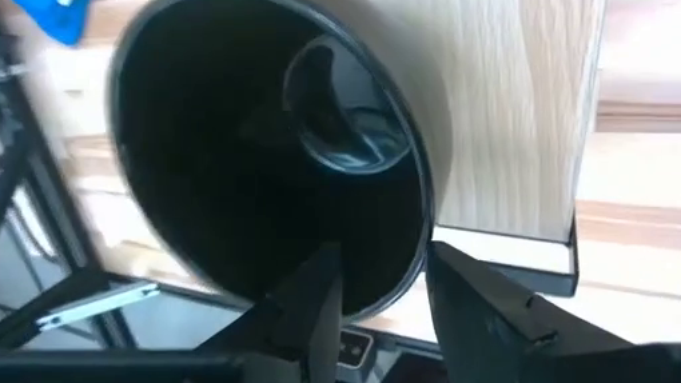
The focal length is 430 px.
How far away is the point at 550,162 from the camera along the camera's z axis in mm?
172

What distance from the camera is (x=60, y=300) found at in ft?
2.004

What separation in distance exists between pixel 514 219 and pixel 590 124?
0.152m

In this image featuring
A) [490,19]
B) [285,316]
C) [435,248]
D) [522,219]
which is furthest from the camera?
[522,219]

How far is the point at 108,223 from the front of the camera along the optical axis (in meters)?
0.605

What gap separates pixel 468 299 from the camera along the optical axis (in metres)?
0.078

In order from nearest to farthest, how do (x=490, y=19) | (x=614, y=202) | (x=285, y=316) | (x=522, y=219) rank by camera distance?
1. (x=285, y=316)
2. (x=490, y=19)
3. (x=522, y=219)
4. (x=614, y=202)

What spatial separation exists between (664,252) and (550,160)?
0.211m

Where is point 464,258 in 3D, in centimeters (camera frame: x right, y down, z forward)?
(2.7, 1.4, 9.3)

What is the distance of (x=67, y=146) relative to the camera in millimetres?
564

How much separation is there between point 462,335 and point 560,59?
11.9 cm

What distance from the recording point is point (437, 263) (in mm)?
95

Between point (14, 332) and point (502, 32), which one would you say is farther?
point (14, 332)

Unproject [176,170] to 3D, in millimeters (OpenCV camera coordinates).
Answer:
(-58, -8, 153)

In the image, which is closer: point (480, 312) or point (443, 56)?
point (480, 312)

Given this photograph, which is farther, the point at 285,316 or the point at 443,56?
the point at 443,56

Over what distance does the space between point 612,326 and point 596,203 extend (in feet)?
0.373

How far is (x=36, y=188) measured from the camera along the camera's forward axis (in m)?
0.612

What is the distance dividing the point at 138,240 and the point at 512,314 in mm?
610

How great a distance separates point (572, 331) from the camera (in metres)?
0.063

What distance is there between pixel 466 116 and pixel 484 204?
41 millimetres

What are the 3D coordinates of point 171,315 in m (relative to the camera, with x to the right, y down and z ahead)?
(-0.251, 0.185, 0.647)

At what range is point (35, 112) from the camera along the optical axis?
1.845ft
